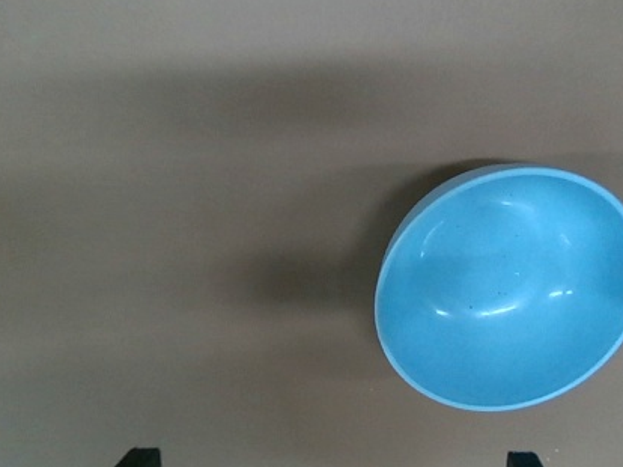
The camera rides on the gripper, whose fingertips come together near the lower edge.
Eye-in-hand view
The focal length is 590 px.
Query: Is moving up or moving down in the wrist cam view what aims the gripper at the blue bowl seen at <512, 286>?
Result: Move the hand up.
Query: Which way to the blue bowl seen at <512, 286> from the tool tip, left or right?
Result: Right for the blue bowl seen at <512, 286>.
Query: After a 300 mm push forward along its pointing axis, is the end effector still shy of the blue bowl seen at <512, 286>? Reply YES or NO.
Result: NO
